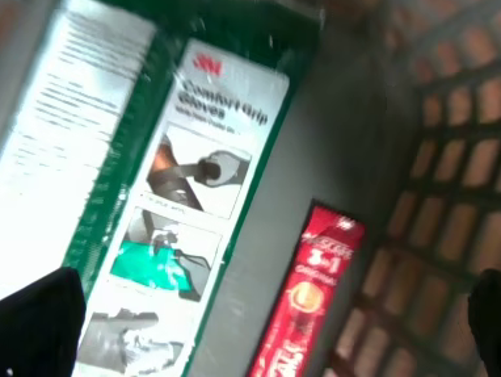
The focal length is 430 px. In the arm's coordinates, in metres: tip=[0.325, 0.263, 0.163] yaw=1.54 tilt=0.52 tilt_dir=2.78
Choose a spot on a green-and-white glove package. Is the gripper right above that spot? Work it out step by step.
Green-and-white glove package: pixel (165, 154)
Going straight down, the gripper lands at: (222, 207)
Error right in the picture ≈ -0.032 m
Error up in the picture ≈ 0.030 m
Picture right, in the arm's axes = (cos(yaw), sin(yaw)) = (cos(1.54), sin(1.54)) = (0.031, 1.000)
Picture up, in the arm's axes = (-sin(yaw), cos(yaw)) = (-1.000, 0.031)
Move = error right × picture right + error up × picture up = -0.032 × (0.031, 1.000) + 0.030 × (-1.000, 0.031) = (-0.031, -0.031) m
New position = tip + move = (0.325, 0.263) + (-0.031, -0.031) = (0.294, 0.232) m
Length of the move = √((-0.031)² + (-0.031)²) = 0.044 m
Lined up (within 0.02 m)? 0.044 ≥ 0.02, so no
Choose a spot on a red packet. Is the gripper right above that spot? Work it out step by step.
Red packet: pixel (302, 292)
Going straight down, the gripper lands at: (222, 207)
Error right in the picture ≈ 0.048 m
Error up in the picture ≈ -0.051 m
Picture right, in the arm's axes = (cos(yaw), sin(yaw)) = (cos(1.54), sin(1.54)) = (0.031, 1.000)
Picture up, in the arm's axes = (-sin(yaw), cos(yaw)) = (-1.000, 0.031)
Move = error right × picture right + error up × picture up = 0.048 × (0.031, 1.000) + (-0.051) × (-1.000, 0.031) = (0.052, 0.046) m
New position = tip + move = (0.325, 0.263) + (0.052, 0.046) = (0.377, 0.309) m
Length of the move = √(0.052² + 0.046²) = 0.069 m
Lined up (within 0.02 m)? 0.069 ≥ 0.02, so no
